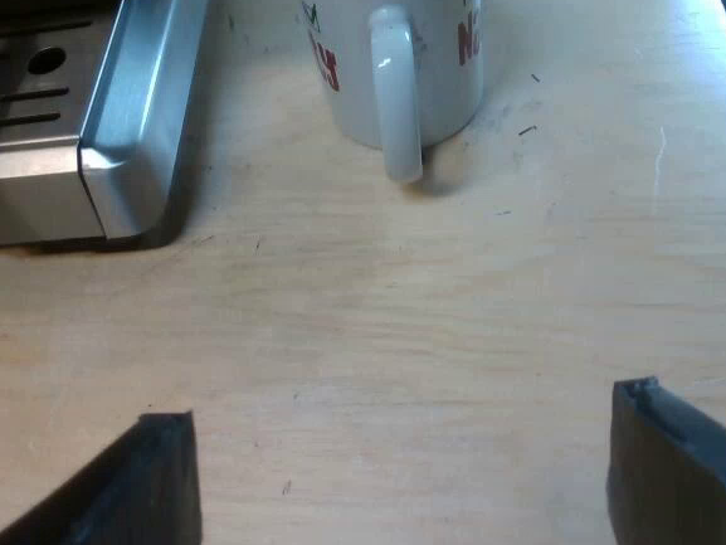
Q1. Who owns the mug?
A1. The photo can't show who owns the mug.

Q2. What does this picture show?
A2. A white mug with red lettering stands on a pale wooden surface beside the corner of a slotted metal object, with two dark gripper fingers at the bottom edges.

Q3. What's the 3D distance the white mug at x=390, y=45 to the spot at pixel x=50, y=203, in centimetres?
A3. 16.1 cm

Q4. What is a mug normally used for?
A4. It is normally used for drinking hot drinks such as coffee or tea.

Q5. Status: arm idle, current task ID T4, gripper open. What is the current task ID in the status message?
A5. T4

